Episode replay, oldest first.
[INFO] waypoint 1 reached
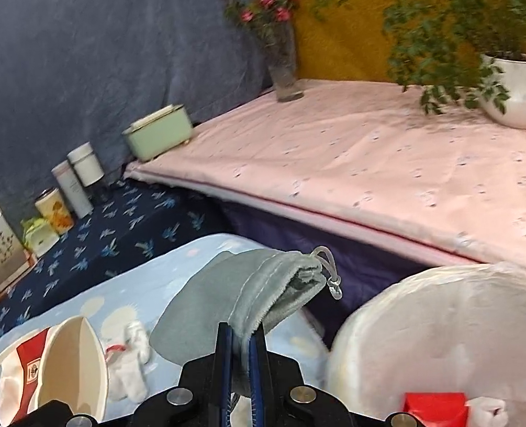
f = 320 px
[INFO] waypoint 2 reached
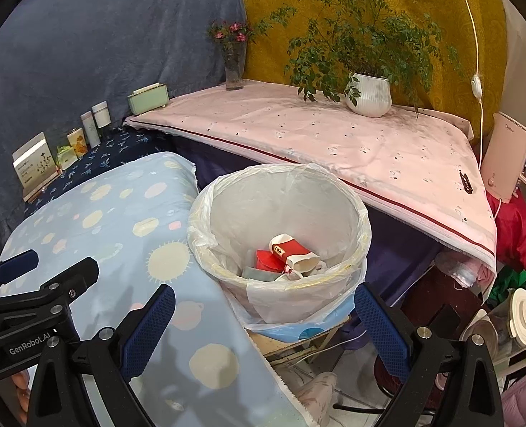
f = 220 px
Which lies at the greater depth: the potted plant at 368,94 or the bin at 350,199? the potted plant
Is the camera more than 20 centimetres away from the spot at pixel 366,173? yep
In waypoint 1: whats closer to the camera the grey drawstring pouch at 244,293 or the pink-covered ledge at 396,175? the grey drawstring pouch
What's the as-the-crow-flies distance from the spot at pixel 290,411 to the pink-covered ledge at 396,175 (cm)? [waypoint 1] 43.4 centimetres
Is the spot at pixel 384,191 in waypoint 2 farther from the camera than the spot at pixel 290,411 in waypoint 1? yep
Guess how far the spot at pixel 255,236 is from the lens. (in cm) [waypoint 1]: 88.4 centimetres
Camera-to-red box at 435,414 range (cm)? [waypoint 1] 30.8 centimetres
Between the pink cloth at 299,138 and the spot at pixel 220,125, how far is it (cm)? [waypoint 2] 20.6 centimetres
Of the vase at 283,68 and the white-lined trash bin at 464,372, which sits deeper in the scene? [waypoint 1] the vase
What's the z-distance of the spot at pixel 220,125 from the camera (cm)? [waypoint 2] 51.7 centimetres
